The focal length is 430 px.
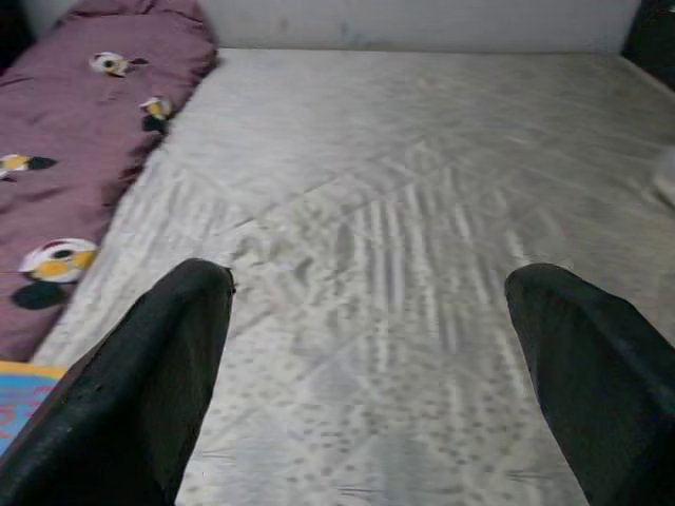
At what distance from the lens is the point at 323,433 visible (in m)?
0.430

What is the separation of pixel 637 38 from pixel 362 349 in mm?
1280

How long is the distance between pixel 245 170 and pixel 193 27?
658 mm

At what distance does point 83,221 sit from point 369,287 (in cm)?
44.6

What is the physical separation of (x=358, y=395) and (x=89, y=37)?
3.930ft

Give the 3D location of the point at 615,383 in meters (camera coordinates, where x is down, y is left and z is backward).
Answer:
(0.021, -0.043, -0.067)

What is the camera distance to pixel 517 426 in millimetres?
438

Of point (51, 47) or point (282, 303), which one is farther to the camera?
point (51, 47)

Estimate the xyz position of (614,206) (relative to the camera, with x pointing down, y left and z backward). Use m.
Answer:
(-0.076, -0.469, -0.733)

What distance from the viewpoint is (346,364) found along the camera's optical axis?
490mm

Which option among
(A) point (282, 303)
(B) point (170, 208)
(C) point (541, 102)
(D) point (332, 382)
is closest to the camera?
(D) point (332, 382)

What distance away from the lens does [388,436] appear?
42.9cm

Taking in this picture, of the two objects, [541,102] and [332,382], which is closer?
[332,382]

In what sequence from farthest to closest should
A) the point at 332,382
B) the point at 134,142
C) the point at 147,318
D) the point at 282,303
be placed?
the point at 134,142 → the point at 282,303 → the point at 332,382 → the point at 147,318

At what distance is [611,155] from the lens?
85.9 centimetres

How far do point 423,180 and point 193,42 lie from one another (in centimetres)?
79.1

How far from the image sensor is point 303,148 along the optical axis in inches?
33.88

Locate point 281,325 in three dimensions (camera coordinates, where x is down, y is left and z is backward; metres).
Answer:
(0.093, 0.073, -0.531)

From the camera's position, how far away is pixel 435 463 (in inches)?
16.16

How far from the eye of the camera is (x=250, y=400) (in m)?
0.456

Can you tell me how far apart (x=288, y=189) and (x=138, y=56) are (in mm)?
693

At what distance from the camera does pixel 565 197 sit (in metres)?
0.748

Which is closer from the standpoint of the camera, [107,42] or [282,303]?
[282,303]
